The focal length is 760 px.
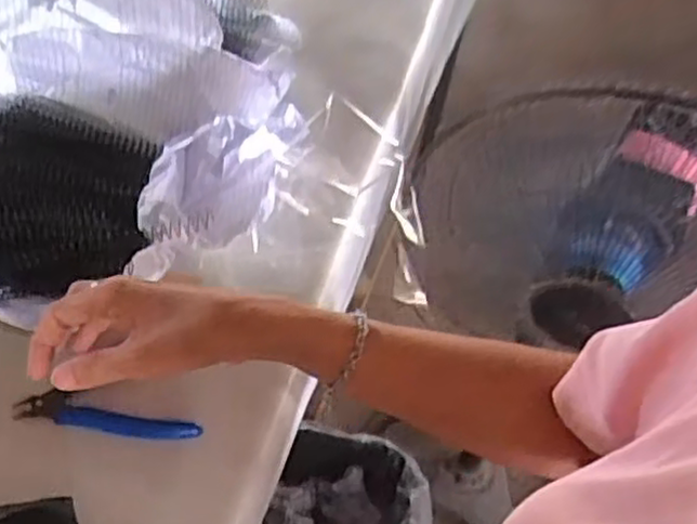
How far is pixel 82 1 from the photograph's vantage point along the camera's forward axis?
58.3cm

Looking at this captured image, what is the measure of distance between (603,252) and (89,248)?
49.5cm

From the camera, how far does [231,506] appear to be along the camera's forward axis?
17.15 inches

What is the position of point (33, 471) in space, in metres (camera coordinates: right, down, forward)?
(-0.197, 0.130, 0.440)

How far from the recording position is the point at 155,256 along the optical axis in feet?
1.69

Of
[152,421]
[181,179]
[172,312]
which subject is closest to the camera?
[172,312]

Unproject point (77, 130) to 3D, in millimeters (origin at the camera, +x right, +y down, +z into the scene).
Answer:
(-220, -107, 609)

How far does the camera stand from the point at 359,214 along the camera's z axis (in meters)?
0.60

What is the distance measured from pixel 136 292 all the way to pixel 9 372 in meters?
0.14

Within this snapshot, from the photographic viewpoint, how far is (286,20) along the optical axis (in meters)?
0.80

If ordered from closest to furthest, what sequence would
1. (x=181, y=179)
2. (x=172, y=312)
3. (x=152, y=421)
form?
(x=172, y=312)
(x=152, y=421)
(x=181, y=179)

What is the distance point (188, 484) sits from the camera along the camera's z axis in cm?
44.1

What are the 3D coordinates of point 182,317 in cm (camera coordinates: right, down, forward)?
(-9.1, 3.0, 40.6)

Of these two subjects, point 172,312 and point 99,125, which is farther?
point 99,125

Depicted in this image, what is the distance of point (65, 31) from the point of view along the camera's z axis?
59.8 centimetres

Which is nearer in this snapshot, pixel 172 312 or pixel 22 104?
pixel 172 312

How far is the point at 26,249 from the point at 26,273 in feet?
0.05

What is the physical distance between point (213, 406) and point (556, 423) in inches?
7.95

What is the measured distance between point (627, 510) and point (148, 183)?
1.263ft

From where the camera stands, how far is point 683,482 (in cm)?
27.4

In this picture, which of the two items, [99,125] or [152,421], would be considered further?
[99,125]

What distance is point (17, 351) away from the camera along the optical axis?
1.635ft

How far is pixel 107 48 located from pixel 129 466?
1.119ft
